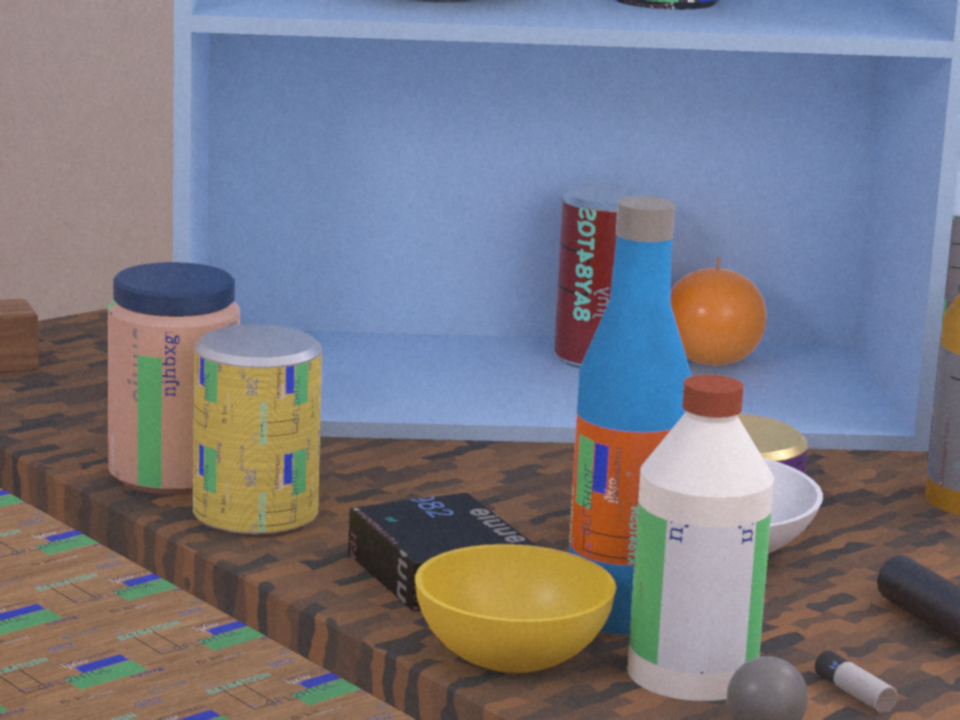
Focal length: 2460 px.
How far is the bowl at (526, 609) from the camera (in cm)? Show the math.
Real size ≈ 9.6 cm
Edge pixels: (420, 604), (608, 613)
Size in the image = sqrt((608 - 420)^2 + (613 - 604)^2) = 188 px
Depth = focal length * real size / size in the image = 2460 * 9.6 / 188 = 125.6 cm
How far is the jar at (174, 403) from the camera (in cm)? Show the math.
Real size ≈ 14.2 cm
Edge pixels: (174, 262), (174, 493)
Size in the image = 493 - 262 = 231 px
Depth = focal length * real size / size in the image = 2460 * 14.2 / 231 = 151.2 cm
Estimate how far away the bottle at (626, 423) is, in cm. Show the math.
Real size ≈ 20.0 cm
Edge pixels: (603, 568), (663, 199)
Size in the image = sqrt((663 - 603)^2 + (568 - 199)^2) = 374 px
Depth = focal length * real size / size in the image = 2460 * 20.0 / 374 = 131.6 cm
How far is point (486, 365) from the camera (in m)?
1.74
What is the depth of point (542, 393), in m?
1.68
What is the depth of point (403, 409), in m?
1.64
